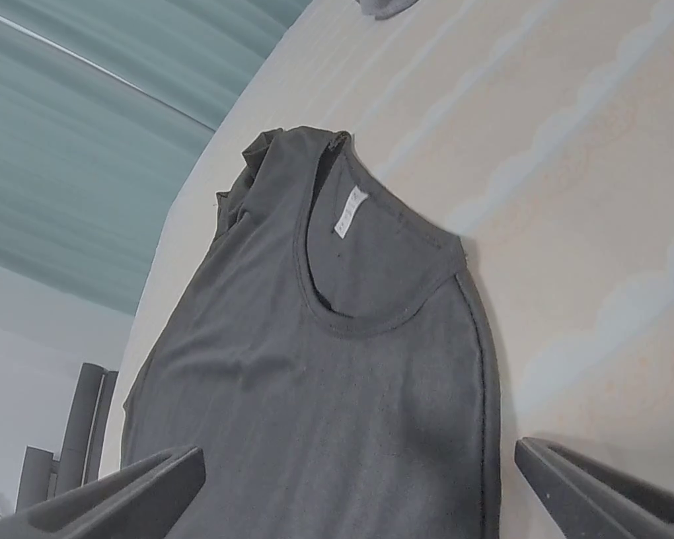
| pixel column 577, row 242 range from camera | 0.104 meters |
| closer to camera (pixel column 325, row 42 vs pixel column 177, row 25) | pixel column 325, row 42 |
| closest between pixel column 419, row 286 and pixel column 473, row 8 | pixel column 419, row 286 |
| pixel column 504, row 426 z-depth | 0.099 meters |
